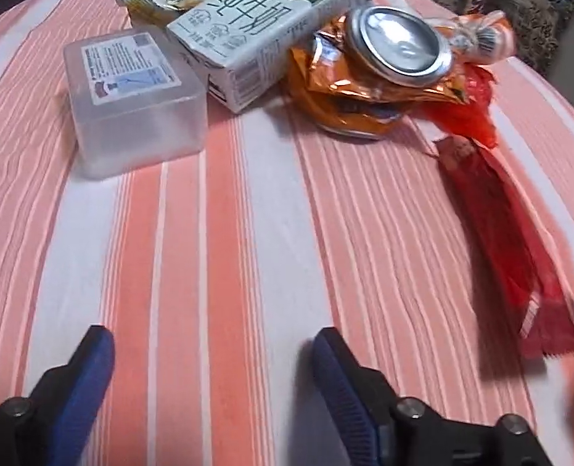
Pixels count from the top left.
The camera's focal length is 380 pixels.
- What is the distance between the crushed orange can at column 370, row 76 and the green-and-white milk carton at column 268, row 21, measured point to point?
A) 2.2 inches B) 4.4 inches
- A
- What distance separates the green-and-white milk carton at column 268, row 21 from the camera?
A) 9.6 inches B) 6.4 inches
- B
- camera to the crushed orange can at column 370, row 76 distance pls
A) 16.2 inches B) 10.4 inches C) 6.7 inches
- C
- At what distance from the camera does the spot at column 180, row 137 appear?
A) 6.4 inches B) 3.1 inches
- A
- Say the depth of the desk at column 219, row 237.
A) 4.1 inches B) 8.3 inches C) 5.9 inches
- C
